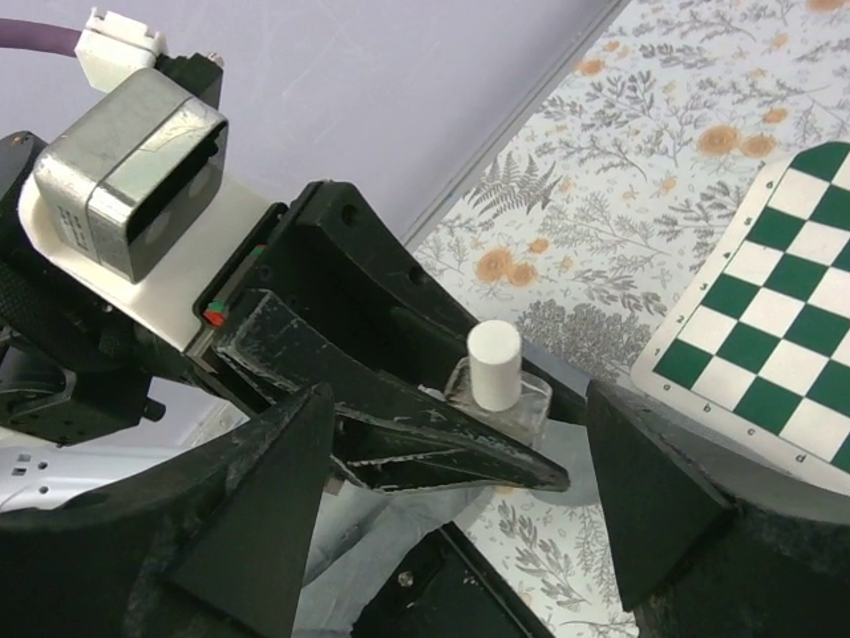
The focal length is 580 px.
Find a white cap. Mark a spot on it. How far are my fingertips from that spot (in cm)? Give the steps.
Where the fingertips would meet: pixel (457, 396), depth ~ 14.9 cm
White cap: pixel (492, 338), depth ~ 16.8 cm
Forward = object depth - fingertip depth = 16.8 - 14.9 = 1.9 cm
Right of the fingertips ~ 1.0 cm
Down from the fingertips ~ -1.5 cm
Straight-line distance = sqrt(forward**2 + right**2 + down**2) = sqrt(1.9**2 + 1.0**2 + (-1.5)**2) = 2.6 cm
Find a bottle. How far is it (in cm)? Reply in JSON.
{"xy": [496, 392], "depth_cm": 17.8}
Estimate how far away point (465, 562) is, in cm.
50.5
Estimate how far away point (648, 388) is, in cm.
49.7
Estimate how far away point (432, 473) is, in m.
0.22
